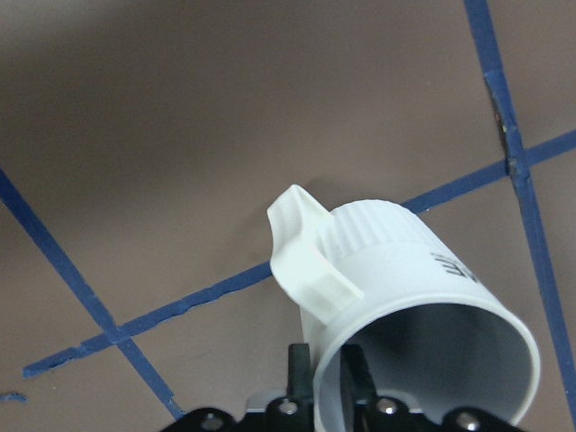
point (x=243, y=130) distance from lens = 20.9 centimetres
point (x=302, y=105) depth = 20.6 centimetres
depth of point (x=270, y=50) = 19.6 centimetres
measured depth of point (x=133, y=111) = 20.2 centimetres
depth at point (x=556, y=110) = 21.3 centimetres
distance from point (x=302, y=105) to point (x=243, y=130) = 3.1 centimetres
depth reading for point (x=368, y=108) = 20.8 centimetres
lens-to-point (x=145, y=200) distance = 21.9 centimetres
